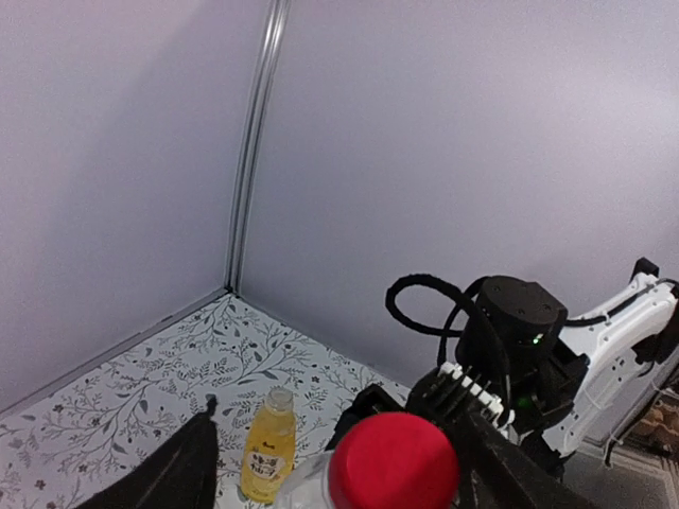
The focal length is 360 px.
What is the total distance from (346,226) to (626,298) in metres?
0.544

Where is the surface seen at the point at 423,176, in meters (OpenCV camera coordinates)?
(0.163, -0.136, 0.649)

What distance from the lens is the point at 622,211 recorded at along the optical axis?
0.495 meters

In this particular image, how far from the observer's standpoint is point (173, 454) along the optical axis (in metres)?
0.070

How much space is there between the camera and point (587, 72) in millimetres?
460

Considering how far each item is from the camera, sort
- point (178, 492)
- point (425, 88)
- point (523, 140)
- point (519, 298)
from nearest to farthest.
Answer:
point (178, 492), point (519, 298), point (523, 140), point (425, 88)

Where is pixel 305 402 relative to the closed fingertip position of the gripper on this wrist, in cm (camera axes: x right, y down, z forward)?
(-5.7, 22.6, 52.6)

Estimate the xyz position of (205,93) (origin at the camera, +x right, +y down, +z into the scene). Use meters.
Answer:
(-0.246, -0.295, 0.611)

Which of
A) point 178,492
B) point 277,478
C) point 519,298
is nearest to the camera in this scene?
point 178,492

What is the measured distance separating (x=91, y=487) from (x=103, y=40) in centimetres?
62.9

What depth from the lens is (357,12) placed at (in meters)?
0.607

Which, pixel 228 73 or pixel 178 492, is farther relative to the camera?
pixel 228 73

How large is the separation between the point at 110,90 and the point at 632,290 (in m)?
0.731

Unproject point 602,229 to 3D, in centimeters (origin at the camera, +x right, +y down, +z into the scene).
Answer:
(47.0, -3.6, 52.0)

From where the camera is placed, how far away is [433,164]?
634 mm

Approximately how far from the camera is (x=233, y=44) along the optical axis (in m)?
0.614

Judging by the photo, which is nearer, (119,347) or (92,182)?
(92,182)

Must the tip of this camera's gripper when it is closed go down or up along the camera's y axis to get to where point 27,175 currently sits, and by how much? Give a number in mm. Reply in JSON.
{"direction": "up", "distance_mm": 152}

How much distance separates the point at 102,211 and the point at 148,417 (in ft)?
1.127

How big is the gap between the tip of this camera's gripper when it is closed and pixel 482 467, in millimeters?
41

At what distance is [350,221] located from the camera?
742 mm

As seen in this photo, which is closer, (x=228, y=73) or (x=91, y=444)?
(x=91, y=444)

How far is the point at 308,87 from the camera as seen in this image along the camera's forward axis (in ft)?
2.296

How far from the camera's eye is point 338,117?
68.9 centimetres

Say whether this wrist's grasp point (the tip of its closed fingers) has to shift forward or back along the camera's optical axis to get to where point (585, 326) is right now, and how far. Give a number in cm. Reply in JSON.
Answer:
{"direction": "forward", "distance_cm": 19.3}

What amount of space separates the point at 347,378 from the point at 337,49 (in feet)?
2.175

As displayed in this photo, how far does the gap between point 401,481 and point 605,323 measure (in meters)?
0.325
